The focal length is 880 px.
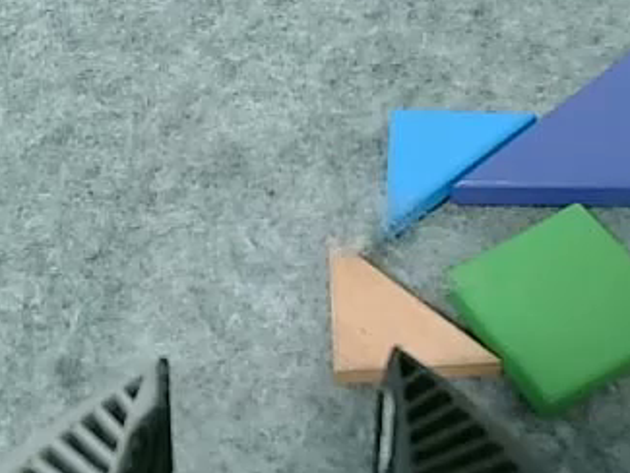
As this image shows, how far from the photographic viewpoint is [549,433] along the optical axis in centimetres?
17.2

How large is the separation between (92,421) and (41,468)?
12 millimetres

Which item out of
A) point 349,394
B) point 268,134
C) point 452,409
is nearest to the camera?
point 452,409

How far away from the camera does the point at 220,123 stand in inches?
8.16

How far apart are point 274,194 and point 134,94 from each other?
4.5cm

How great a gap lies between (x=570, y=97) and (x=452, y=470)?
12.0 cm

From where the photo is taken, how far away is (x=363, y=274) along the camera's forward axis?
185 mm

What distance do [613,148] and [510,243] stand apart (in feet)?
0.124

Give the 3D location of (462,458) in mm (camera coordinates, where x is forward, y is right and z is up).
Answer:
(113, 18, -28)

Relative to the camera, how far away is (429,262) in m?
0.189

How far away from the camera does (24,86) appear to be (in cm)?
20.9

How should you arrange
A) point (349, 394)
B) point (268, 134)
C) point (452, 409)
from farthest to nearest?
point (268, 134) → point (349, 394) → point (452, 409)

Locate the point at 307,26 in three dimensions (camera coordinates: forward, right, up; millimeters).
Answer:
(224, -2, 53)

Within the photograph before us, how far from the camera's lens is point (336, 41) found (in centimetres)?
22.1

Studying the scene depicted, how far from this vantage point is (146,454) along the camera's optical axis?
0.356 ft

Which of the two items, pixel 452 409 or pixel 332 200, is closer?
pixel 452 409

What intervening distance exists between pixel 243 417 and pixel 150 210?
52 millimetres

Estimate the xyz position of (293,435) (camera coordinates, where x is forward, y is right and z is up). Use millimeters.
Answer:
(170, -4, -38)

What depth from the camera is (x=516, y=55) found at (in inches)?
8.62

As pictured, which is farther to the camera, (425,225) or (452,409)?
(425,225)

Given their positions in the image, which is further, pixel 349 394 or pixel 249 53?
pixel 249 53

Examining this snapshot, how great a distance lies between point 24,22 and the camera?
218mm
